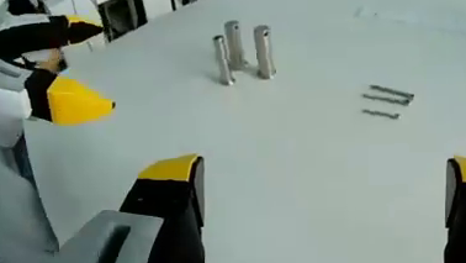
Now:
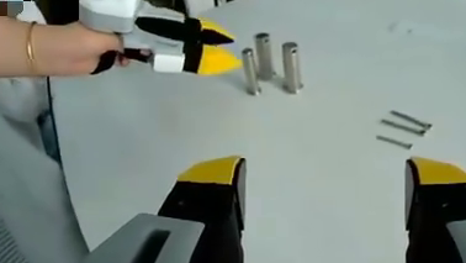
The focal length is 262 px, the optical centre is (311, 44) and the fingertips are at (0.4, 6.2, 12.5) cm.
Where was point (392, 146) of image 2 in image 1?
[377, 118]
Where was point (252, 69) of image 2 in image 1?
[223, 58]
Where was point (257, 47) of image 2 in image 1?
[227, 35]
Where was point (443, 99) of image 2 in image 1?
[419, 72]
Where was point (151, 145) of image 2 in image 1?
[118, 141]
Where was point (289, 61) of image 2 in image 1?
[261, 45]
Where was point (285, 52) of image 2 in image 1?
[257, 37]
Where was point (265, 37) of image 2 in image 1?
[235, 24]
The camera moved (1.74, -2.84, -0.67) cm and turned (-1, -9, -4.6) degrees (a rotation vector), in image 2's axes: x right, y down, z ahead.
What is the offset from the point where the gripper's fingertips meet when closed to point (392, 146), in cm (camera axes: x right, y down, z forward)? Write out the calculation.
Same point in image 1: (377, 118)
Lens distortion: too large to triangulate
Estimated depth ~ 24.8 cm
Right of the camera ~ 8.4 cm
Down from the camera ~ 10.5 cm
Offset = (right, down, depth) - fingertips = (8.4, 10.5, 24.8) - (0.4, 6.2, 12.5) = (8.0, 4.3, 12.3) cm
Is that point where the fingertips would close? no
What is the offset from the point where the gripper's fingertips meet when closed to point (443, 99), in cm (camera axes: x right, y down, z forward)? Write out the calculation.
Same point in image 1: (419, 72)
Lens distortion: too large to triangulate
Estimated depth ~ 30.8 cm
Right of the camera ~ 17.3 cm
Down from the camera ~ 7.2 cm
Offset = (right, down, depth) - fingertips = (17.3, 7.2, 30.8) - (0.4, 6.2, 12.5) = (16.9, 1.0, 18.3) cm
Is that point where the fingertips would close? no
